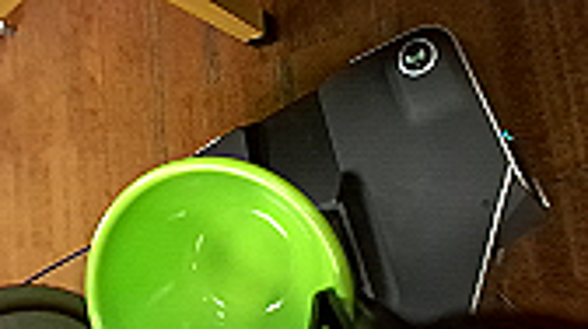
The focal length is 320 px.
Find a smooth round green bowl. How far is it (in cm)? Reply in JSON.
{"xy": [218, 253], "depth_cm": 16.8}
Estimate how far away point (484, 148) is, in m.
0.412
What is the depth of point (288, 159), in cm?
63.0
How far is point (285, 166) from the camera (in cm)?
63.2
